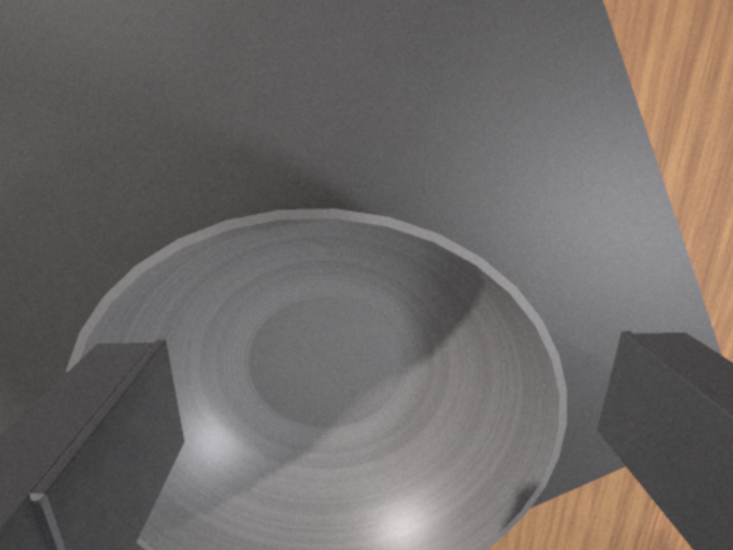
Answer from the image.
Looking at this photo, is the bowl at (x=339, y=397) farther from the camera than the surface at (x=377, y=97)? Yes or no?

Yes

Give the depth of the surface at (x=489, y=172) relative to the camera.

187 millimeters

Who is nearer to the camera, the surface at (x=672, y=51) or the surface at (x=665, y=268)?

The surface at (x=672, y=51)

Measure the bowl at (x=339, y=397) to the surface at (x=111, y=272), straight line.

127 millimeters

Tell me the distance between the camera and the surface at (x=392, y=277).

191 millimeters

